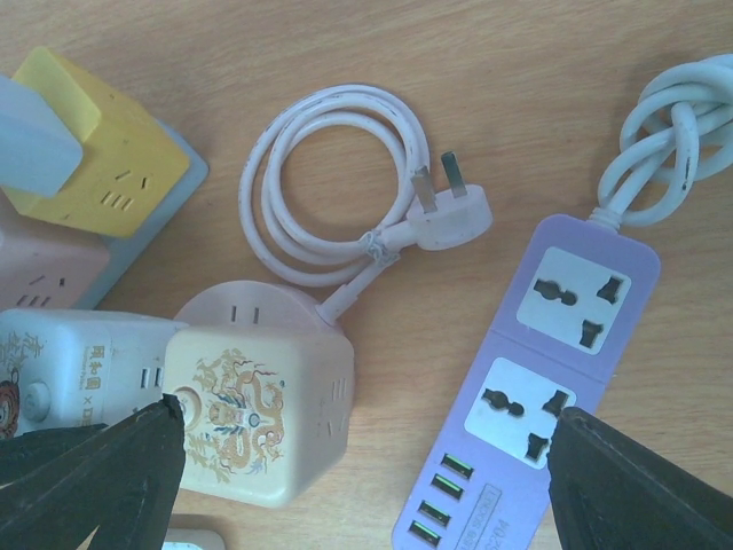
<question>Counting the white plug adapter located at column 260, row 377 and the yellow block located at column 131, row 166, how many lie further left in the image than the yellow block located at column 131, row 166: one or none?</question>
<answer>none</answer>
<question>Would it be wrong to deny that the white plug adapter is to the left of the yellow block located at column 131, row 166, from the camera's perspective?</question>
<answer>no</answer>
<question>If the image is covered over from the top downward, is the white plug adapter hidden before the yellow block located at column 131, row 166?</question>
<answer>no</answer>
